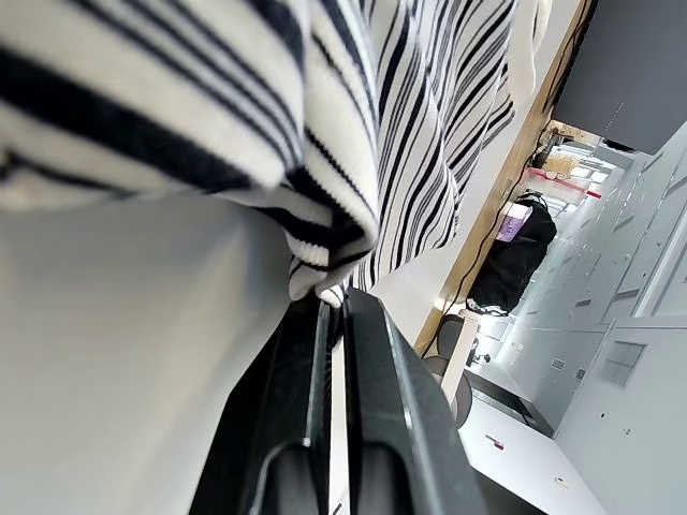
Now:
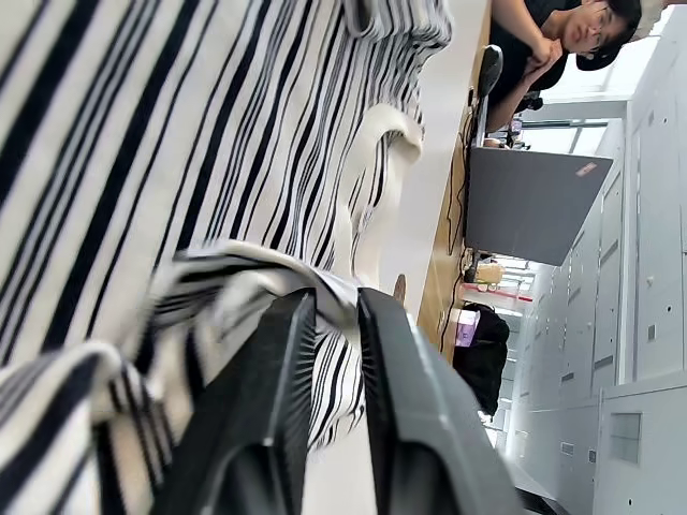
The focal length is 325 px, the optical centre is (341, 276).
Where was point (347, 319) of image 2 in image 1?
moved
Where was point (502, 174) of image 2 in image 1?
[634, 19]
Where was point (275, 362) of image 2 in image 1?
on the gripper
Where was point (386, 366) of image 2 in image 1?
on the gripper
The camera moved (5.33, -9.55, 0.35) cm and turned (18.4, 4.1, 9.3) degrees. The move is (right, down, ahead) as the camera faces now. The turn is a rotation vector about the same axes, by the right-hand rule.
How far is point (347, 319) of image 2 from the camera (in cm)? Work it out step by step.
Match in image 1: it moved, so can't triangulate
Depth by eye ≈ 11.1 cm
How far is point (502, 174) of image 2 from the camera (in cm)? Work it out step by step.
Match in image 1: (634, 19)
Lens distortion: too large to triangulate
Depth by eye ≈ 66.3 cm
